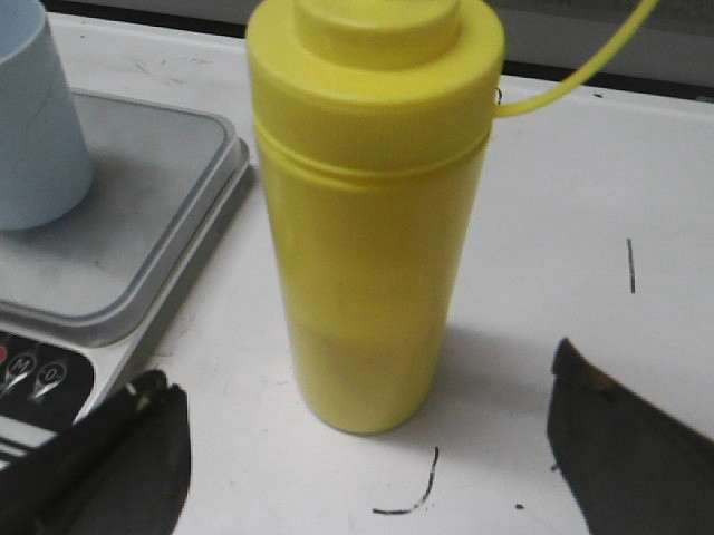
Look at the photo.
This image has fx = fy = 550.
(1) Straight-line distance, gripper fingertips to the scale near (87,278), in centimeters? No need to be exact.
Solution: 18 cm
(2) The cup near (46,164) closer than 8.7 cm to the fingertips?
Solution: Nope
